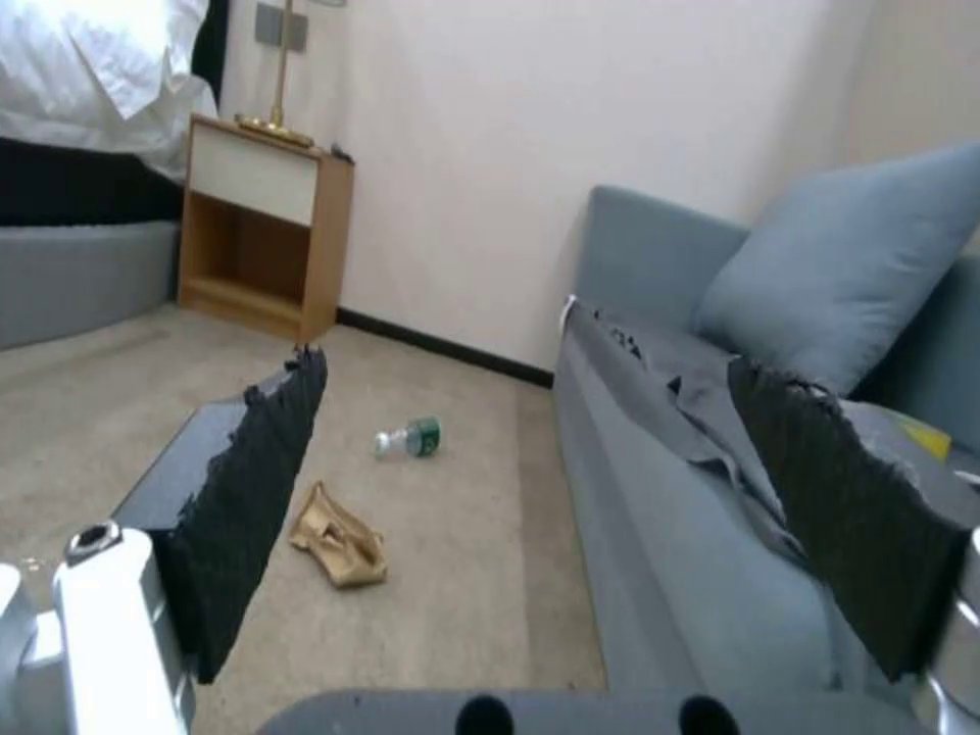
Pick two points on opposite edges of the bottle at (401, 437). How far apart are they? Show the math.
True size ≈ 15.2 cm
Edge pixels: (374, 438), (440, 436)
Apparent size = √((440 − 374)² + (438 − 436)²) = 66 px
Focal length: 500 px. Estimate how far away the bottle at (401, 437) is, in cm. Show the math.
Depth = focal length × true size ÷ apparent size = 500 × 15.2 ÷ 66 = 115.2 cm
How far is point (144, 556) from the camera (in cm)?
6.1
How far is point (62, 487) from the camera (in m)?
0.72
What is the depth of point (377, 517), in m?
0.88
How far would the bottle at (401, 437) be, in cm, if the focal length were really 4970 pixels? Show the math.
Depth = focal length × true size ÷ apparent size = 4970 × 15.2 ÷ 66 = 1144.6 cm
